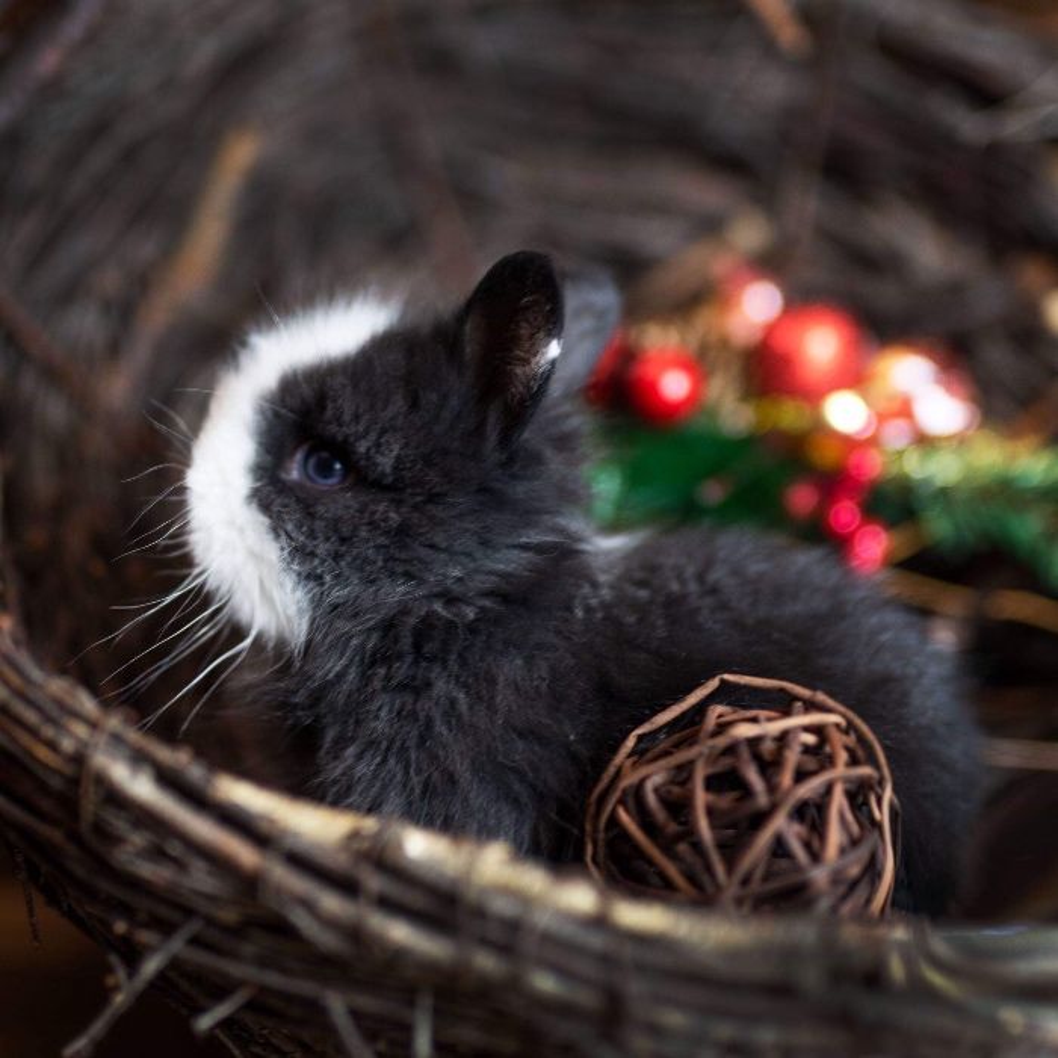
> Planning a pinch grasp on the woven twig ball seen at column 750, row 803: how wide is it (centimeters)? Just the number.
4.6
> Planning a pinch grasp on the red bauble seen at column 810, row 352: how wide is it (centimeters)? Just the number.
2.3
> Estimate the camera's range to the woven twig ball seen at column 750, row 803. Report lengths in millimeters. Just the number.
287
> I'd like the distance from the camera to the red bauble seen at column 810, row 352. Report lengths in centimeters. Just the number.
47.7
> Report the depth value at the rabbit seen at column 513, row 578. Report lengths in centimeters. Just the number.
33.5
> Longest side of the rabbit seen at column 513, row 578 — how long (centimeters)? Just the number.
15.0
